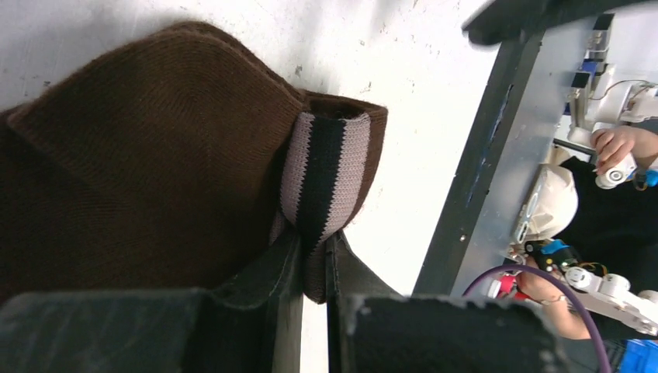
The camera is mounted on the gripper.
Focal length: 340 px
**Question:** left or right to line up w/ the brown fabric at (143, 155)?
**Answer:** left

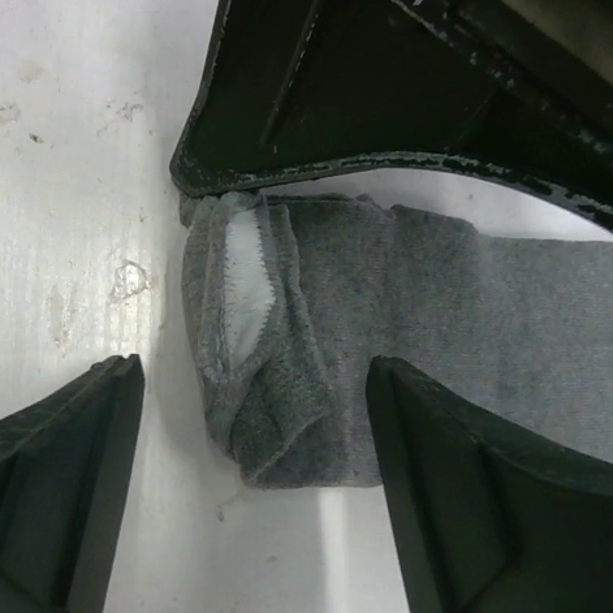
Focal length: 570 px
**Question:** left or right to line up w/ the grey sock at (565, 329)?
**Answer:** right

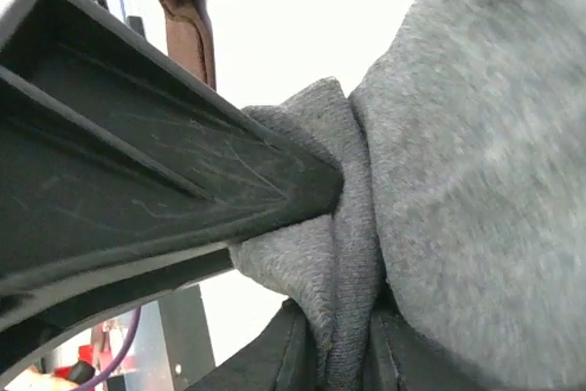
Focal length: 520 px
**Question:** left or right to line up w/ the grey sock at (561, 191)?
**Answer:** right

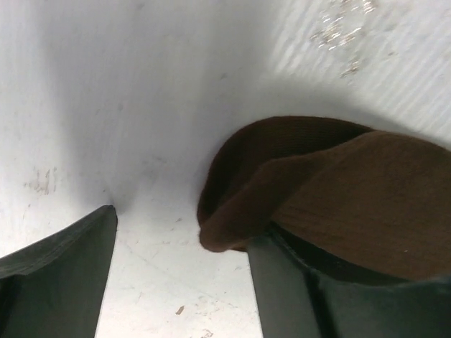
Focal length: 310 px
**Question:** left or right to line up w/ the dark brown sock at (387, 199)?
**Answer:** right

